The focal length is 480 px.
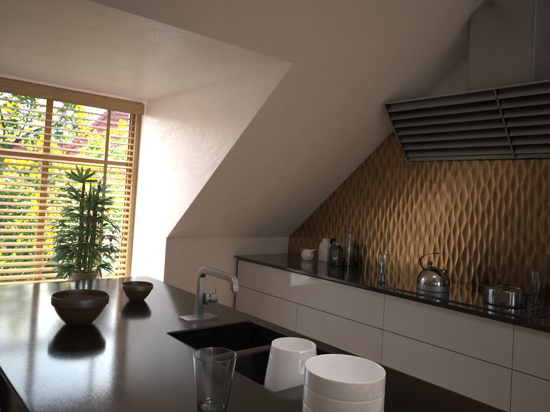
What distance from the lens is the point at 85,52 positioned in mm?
2681

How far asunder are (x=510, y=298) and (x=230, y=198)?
6.35 feet

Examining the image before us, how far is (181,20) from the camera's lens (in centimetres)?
215

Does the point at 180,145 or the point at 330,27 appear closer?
the point at 330,27

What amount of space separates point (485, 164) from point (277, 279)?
1.68 meters

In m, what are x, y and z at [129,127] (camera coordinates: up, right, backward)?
(0.51, -1.26, -4.13)

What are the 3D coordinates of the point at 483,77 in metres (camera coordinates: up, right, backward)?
(0.63, 1.22, -2.78)

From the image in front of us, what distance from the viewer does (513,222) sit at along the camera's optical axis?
290 centimetres

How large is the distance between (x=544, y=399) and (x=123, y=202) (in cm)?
320

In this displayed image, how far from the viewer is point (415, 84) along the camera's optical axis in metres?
3.24

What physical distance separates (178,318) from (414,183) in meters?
2.12

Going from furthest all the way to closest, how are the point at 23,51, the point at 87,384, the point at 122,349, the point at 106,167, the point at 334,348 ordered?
the point at 106,167 > the point at 23,51 > the point at 334,348 > the point at 122,349 > the point at 87,384

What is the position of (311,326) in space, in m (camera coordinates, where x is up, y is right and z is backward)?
(-0.98, 0.26, -3.31)

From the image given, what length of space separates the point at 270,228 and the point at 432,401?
2.93 metres

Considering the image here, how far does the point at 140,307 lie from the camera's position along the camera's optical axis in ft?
6.92

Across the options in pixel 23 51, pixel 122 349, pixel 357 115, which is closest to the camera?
pixel 122 349

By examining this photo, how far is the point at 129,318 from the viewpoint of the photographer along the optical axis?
6.28 ft

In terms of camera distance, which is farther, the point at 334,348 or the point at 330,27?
the point at 330,27

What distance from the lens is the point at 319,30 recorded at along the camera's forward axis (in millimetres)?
2519

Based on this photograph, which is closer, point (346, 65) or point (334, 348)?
point (334, 348)

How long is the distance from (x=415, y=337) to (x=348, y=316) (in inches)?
19.8

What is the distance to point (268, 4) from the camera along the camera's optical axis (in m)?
2.26

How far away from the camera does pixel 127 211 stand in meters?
4.11
